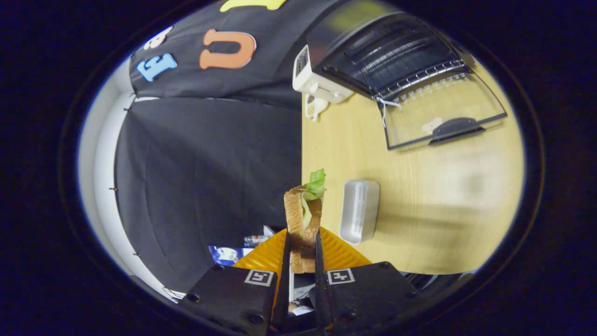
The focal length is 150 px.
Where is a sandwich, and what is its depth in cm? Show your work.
Location: (303, 215)
Edges: (286, 218), (320, 222)
Span in pixels = √((320 − 286)² + (222 − 218)²) = 34 px
Physical span ≈ 3.1 cm
Depth = focal length × physical span ÷ span in pixels = 150 × 3.1 ÷ 34 = 13.7 cm
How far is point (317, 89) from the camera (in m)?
0.341
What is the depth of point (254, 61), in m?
0.479
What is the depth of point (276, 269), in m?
0.072
